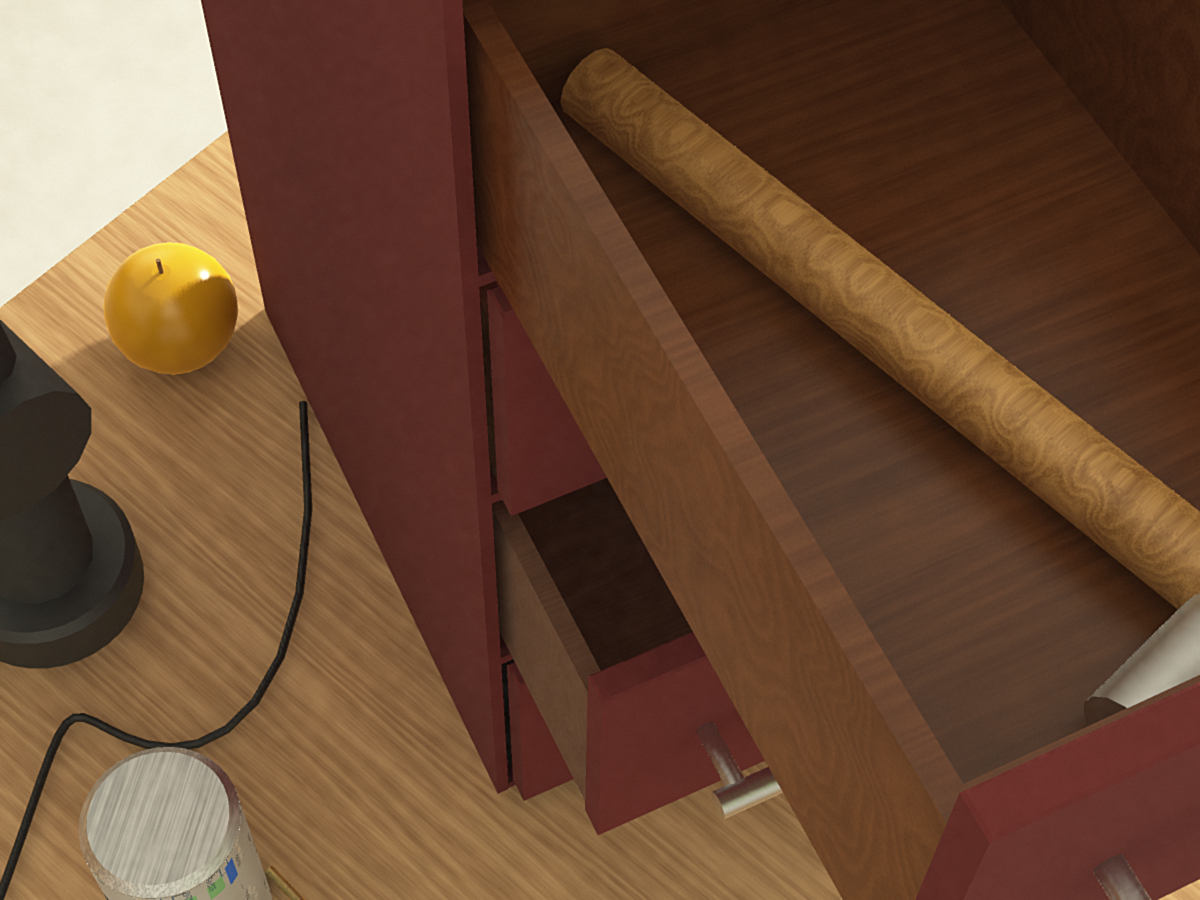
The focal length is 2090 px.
[INFO] the can near x=169, y=831 depth (from camera): 85.4cm
[INFO] point x=312, y=630 depth: 103.9cm
[INFO] point x=211, y=341 depth value: 108.5cm
